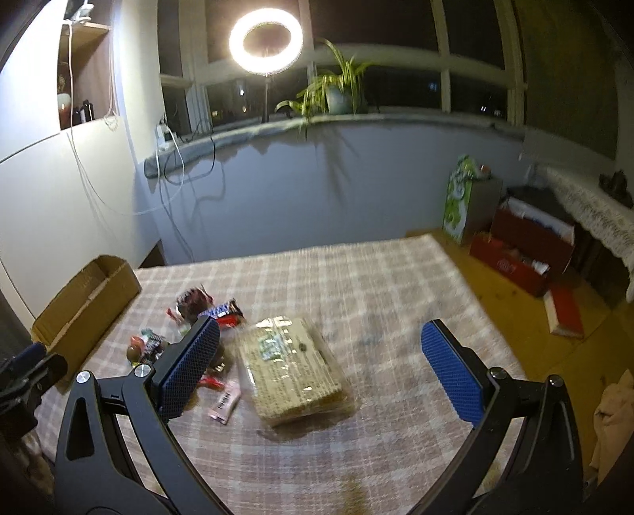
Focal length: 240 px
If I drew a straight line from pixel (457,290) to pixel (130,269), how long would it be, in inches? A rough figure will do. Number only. 21
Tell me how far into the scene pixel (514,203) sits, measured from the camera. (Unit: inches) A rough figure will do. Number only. 26
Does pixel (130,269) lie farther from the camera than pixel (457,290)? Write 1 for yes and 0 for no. 1
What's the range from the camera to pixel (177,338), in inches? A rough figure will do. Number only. 11
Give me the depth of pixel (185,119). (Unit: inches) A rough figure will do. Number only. 46
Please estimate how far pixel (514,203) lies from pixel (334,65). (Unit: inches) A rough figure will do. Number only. 48
